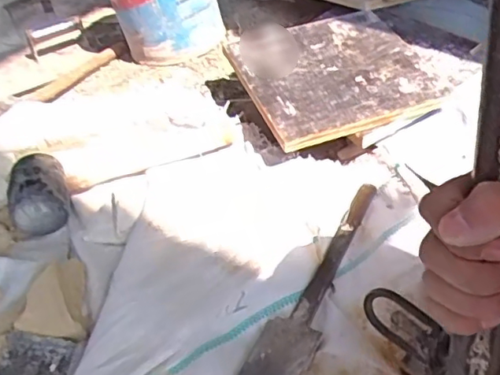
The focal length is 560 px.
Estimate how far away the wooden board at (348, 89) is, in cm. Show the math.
Endpoints: (251, 100), (475, 43)
Actual size ≈ 32.7 cm
Apparent size = √((475 − 251)² + (100 − 43)²) = 231 px
Distance from the camera = focal length × actual size / apparent size = 560 × 32.7 / 231 = 79.3 cm
